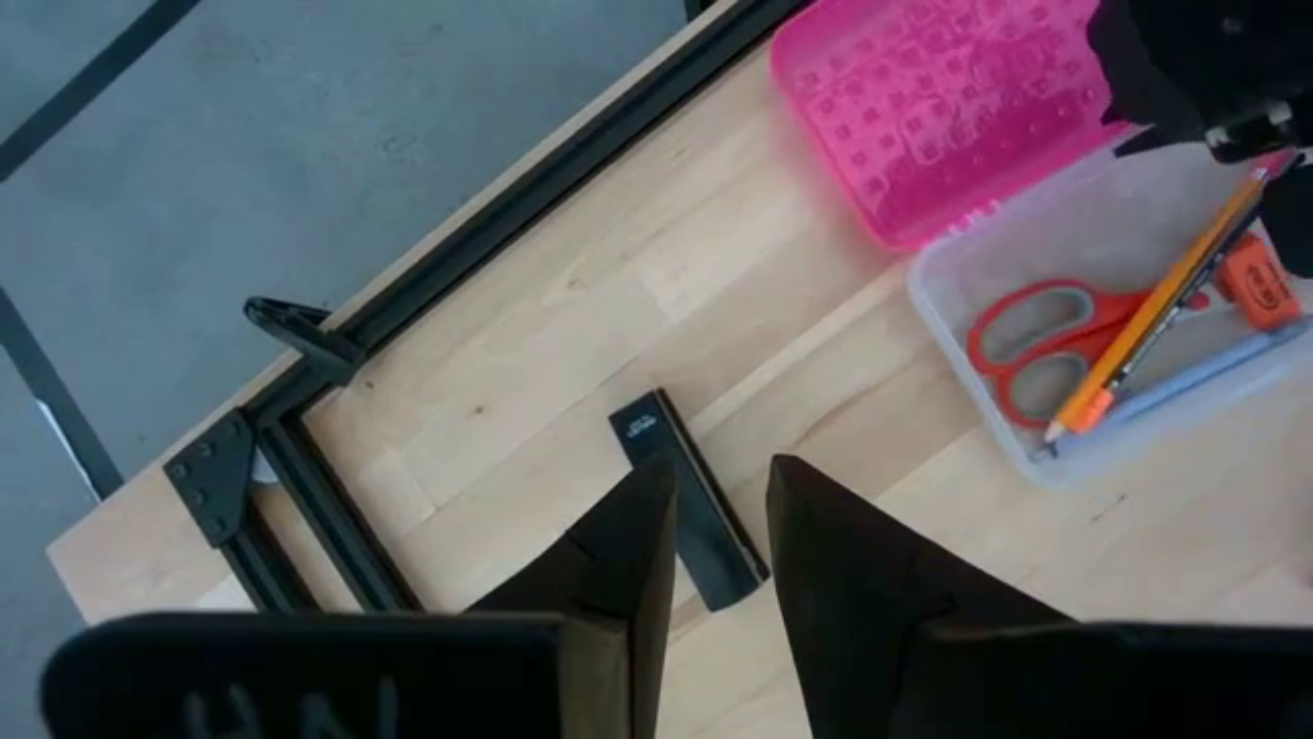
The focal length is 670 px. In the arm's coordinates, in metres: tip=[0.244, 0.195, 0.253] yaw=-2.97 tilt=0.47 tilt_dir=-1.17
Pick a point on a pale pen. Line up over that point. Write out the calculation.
Pale pen: at (1195, 376)
Spot straight below the gripper: (739, 462)
Offset right in the image ≈ 0.239 m
Offset up in the image ≈ 0.043 m
Image right, in the arm's axes = (cos(yaw), sin(yaw)) = (cos(-2.97), sin(-2.97)) = (-0.985, -0.171)
Image up, in the arm's axes = (-sin(yaw), cos(yaw)) = (0.171, -0.985)
Move = offset right × image right + offset up × image up = 0.239 × (-0.985, -0.171) + 0.043 × (0.171, -0.985) = (-0.228, -0.083) m
Goal = tip + move = (0.244, 0.195) + (-0.228, -0.083) = (0.016, 0.112) m
Length of the move = √((-0.228)² + (-0.083)²) = 0.243 m
Lined up before moving (within 0.02 m)? 0.243 ≥ 0.02, so no
